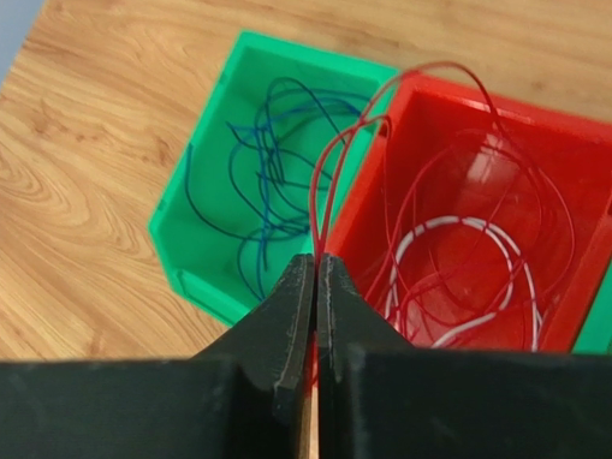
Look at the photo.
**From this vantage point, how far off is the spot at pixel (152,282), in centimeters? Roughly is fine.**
42 centimeters

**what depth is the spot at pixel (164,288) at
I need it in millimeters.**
417 millimeters

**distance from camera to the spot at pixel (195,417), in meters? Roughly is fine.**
0.03 meters

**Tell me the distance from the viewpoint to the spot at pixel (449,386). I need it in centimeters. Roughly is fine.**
3 centimeters

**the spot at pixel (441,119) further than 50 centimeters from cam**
no

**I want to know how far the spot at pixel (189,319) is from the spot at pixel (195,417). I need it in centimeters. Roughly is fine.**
38 centimeters

